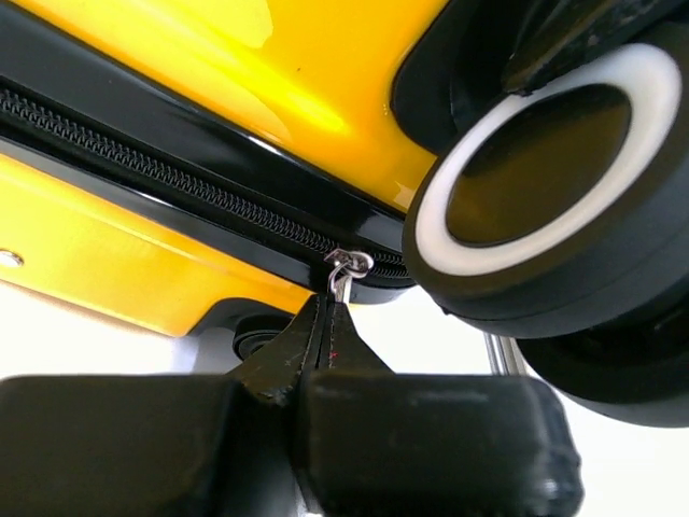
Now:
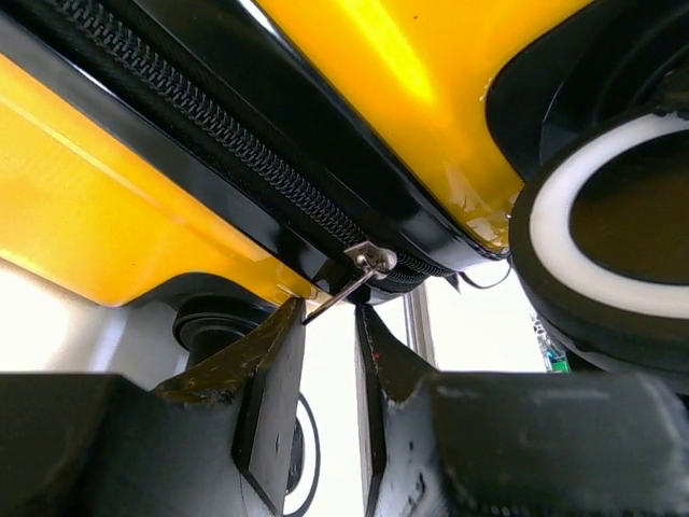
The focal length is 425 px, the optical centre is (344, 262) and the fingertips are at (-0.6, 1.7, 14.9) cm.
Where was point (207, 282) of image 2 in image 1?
[240, 305]
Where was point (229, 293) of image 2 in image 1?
[266, 312]
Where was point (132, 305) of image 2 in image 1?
[194, 333]
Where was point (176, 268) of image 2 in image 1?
[212, 298]
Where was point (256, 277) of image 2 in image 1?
[272, 294]
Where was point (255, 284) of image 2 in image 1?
[274, 300]
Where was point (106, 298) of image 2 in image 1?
[175, 331]
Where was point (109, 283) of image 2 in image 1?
[172, 318]
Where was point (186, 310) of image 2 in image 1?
[239, 331]
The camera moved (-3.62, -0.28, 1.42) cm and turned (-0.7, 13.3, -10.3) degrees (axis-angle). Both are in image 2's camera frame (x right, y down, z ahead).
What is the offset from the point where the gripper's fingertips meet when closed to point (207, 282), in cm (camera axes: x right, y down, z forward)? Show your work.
In image 1: (240, 305)
Lens distortion: small
With the camera's turn undone = (240, 305) rotated by (0.7, -13.3, 10.3) degrees = (121, 273)
Shift in x = 121 - 207 = -86 px
Pixels from centre = 121 - 344 = -223 px
Depth = (focal length × move right - pixels from centre × move ahead) / shift = (425 × (-3.62) - (-223) × 1.42) / (-86) = (-1538.5 - (-316.66)) / (-86) = -1221.84 / (-86) = 14.2 cm
Right of the camera = (x - centre x) × depth / focal length = (207 - 344) × 14.2 / 425 = -4.6 cm
Down from the camera = (y - centre y) × depth / focal length = (282 - 262) × 14.2 / 425 = 0.7 cm
Offset = (right, down, depth) - fingertips = (-4.6, 0.7, 14.2) - (-0.6, 1.7, 14.9) = (-4.0, -1.0, -0.7) cm
Would the fingertips close on that exact spot? maybe
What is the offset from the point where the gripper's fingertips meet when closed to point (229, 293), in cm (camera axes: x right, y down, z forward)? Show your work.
In image 1: (266, 312)
Lens distortion: small
With the camera's turn undone = (266, 312) rotated by (0.7, -13.3, 10.3) degrees = (150, 285)
Shift in x = 150 - 229 = -79 px
Pixels from centre = 150 - 344 = -194 px
Depth = (focal length × move right - pixels from centre × move ahead) / shift = (425 × (-3.62) - (-194) × 1.42) / (-79) = (-1538.5 - (-275.48)) / (-79) = -1263.02 / (-79) = 16.0 cm
Right of the camera = (x - centre x) × depth / focal length = (229 - 344) × 16.0 / 425 = -4.3 cm
Down from the camera = (y - centre y) × depth / focal length = (293 - 262) × 16.0 / 425 = 1.2 cm
Offset = (right, down, depth) - fingertips = (-4.3, 1.2, 16.0) - (-0.6, 1.7, 14.9) = (-3.7, -0.5, 1.1) cm
Would the fingertips close on that exact spot? maybe
